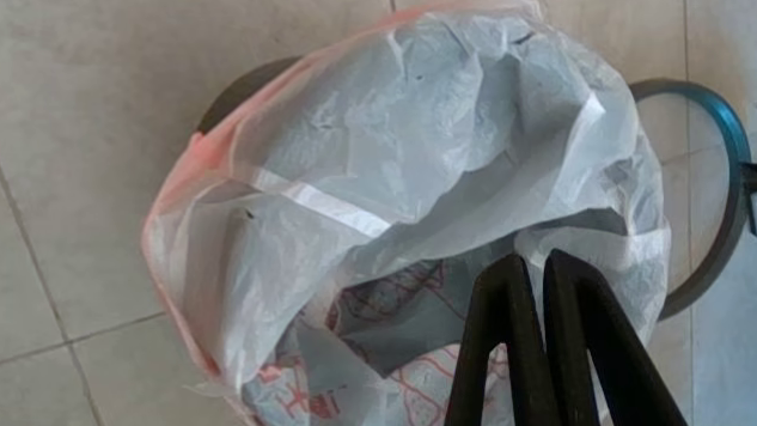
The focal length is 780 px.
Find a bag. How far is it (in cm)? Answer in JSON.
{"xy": [438, 150], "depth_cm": 38.2}
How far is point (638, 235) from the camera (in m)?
0.434
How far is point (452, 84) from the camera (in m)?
0.363
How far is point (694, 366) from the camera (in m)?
0.910
